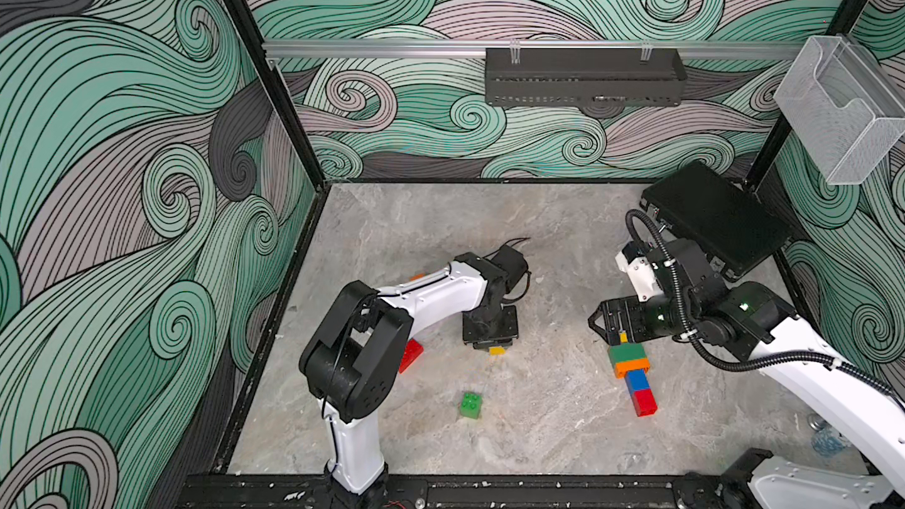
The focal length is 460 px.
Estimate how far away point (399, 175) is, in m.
1.271
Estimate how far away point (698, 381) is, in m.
0.889
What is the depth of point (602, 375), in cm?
90.1
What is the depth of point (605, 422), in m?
0.839
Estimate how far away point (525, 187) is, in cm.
123.9
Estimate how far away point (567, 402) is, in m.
0.863
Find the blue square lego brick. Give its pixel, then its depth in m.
(636, 379), 0.873 m
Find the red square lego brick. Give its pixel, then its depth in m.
(645, 405), 0.833 m
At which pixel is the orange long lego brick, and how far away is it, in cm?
(620, 369), 88.2 cm
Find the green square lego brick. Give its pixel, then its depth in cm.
(471, 402), 82.4 cm
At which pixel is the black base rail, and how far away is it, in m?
(613, 501), 0.761 m
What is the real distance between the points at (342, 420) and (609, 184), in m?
0.932
